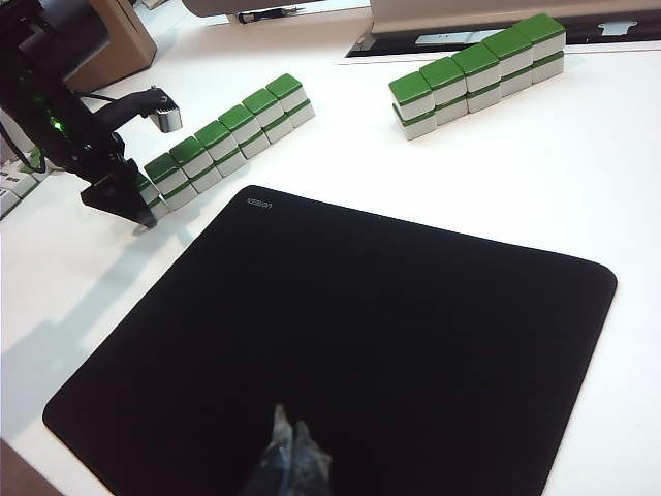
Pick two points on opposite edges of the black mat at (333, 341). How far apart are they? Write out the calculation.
Actual span: about 39.5 cm
Endpoints: (103, 341), (597, 341)
Span in the image = 597 - 103 = 494 px
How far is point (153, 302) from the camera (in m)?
0.439
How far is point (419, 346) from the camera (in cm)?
32.0
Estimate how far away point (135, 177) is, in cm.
48.2
